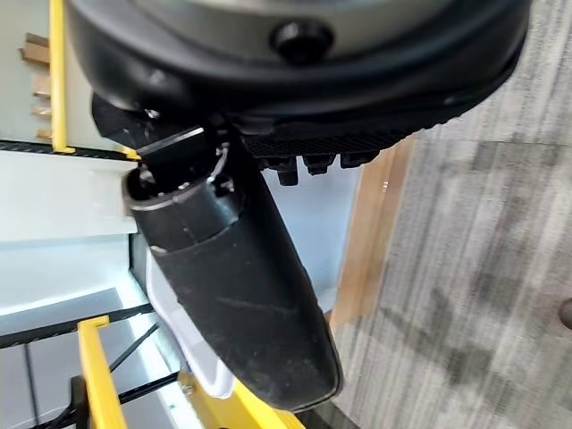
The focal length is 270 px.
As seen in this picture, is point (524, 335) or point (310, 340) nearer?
point (310, 340)

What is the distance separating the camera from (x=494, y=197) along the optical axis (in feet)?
1.793

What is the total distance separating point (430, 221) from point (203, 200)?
26.95 inches

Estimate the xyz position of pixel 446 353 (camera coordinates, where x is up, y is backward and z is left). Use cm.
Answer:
(-30.6, -62.8, -38.0)

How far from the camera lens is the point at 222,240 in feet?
0.224

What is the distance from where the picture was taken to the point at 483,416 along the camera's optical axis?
1.888ft

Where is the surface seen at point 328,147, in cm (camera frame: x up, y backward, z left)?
(2.1, -7.5, -1.2)

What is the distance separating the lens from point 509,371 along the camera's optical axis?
0.540m

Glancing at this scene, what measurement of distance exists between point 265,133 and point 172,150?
0.074 feet

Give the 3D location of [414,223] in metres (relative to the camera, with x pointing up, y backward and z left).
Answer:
(-0.002, -0.668, -0.324)

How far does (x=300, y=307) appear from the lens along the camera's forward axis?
0.085 metres

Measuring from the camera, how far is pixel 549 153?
48.1 centimetres

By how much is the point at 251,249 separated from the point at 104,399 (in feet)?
3.227

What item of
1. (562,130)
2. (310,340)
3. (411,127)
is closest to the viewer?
(411,127)

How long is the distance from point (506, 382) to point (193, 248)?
749 mm

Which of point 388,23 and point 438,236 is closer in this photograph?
point 388,23

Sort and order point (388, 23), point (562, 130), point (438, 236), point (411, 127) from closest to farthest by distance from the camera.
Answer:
1. point (388, 23)
2. point (411, 127)
3. point (562, 130)
4. point (438, 236)

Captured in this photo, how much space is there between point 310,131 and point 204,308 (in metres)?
0.057

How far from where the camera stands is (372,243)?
2.099 feet

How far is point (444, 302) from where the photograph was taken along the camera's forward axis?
626mm

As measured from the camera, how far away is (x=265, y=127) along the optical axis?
0.209ft

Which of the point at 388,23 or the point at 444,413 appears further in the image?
the point at 444,413

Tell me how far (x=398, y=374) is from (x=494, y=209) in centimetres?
48.2
